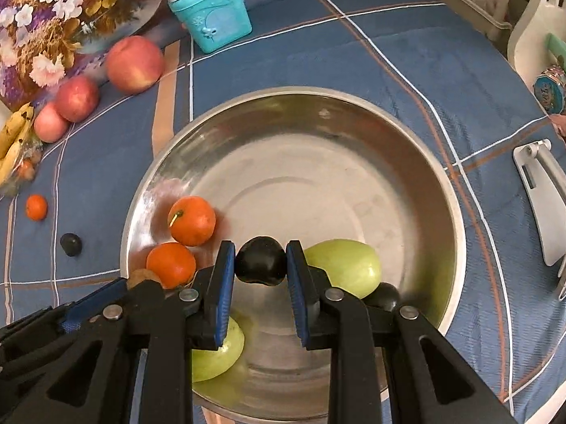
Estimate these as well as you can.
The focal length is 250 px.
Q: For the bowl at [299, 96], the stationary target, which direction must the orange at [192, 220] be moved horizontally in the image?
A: Right
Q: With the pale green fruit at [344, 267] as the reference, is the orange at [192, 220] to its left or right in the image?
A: Left
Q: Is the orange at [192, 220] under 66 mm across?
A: Yep
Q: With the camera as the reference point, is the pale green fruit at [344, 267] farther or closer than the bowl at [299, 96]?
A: Closer
